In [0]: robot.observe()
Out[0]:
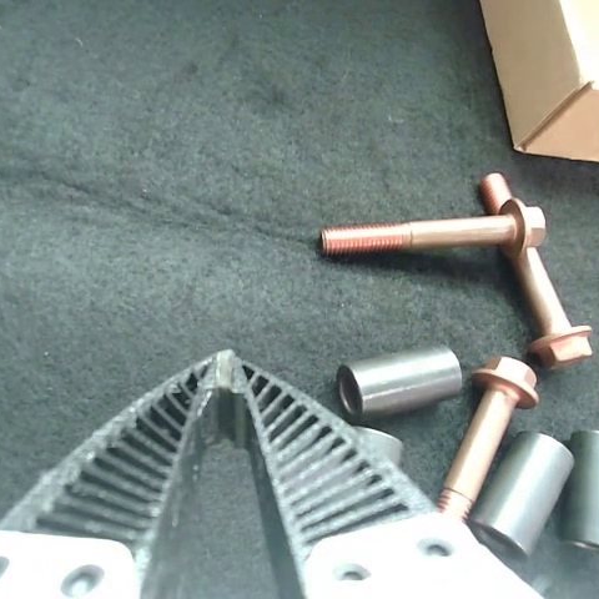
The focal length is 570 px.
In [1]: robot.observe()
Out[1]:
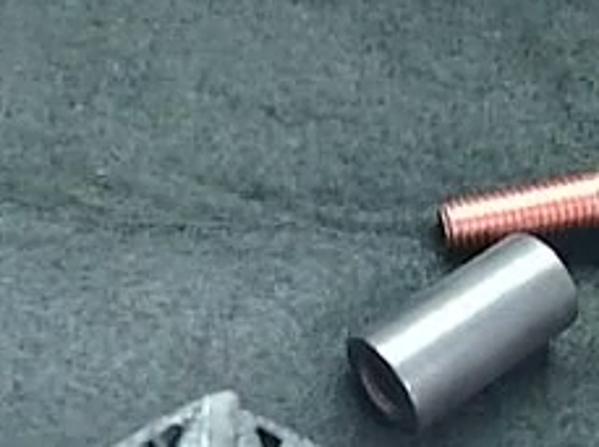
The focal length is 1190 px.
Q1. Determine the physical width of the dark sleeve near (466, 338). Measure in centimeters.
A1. 1.7 centimeters

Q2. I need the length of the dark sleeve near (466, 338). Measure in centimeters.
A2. 3.7 centimeters

